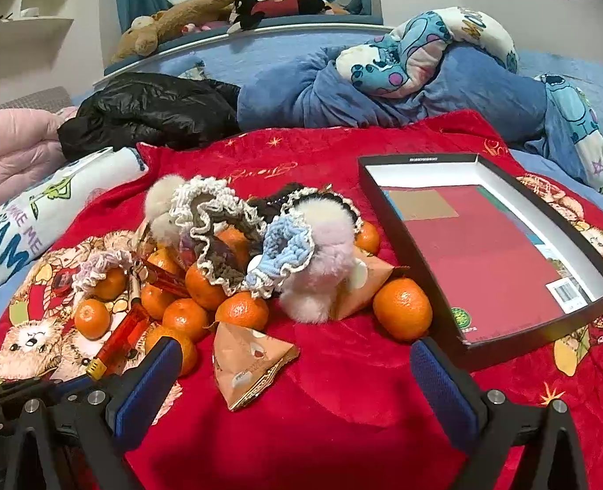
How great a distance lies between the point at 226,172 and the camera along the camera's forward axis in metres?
0.492

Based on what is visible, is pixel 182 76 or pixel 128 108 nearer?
pixel 128 108

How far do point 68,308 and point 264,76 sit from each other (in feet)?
2.435

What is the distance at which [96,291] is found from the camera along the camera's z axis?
0.687 feet

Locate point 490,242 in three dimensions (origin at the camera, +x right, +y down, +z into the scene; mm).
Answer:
(193, -6, 229)

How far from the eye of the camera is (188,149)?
66.8 cm

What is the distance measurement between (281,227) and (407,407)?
14.2cm

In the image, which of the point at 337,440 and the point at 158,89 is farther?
the point at 158,89

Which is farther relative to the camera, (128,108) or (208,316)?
(128,108)

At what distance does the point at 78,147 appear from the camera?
2.311 ft

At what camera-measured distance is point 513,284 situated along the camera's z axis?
179 millimetres

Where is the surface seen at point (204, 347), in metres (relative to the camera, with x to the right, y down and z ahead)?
(-0.072, 0.075, 0.181)

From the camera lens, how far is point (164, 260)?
0.232 metres

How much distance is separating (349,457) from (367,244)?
17.4 centimetres

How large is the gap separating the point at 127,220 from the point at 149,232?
5.61 inches

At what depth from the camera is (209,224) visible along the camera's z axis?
0.562 ft

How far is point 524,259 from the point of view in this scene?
0.199 metres

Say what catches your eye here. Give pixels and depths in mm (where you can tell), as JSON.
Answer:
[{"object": "shallow black box", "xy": [539, 234]}, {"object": "triangular paper snack packet", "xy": [253, 358], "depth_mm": 141}]
